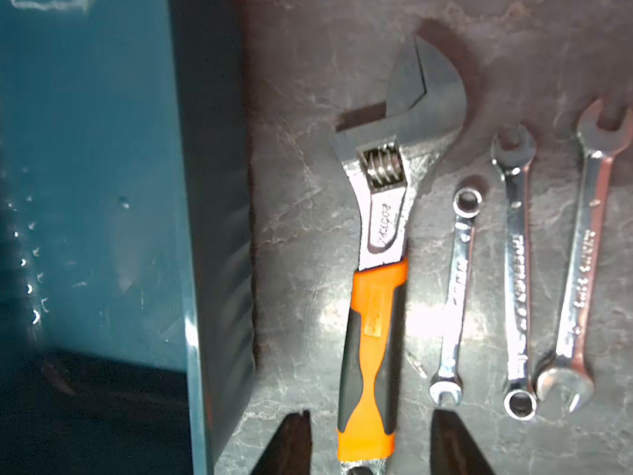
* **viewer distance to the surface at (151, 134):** 19.7 cm
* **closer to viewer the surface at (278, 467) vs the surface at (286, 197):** The surface at (278, 467)
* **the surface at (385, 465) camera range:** 19.7 cm
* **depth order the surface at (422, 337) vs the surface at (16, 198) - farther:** The surface at (16, 198)
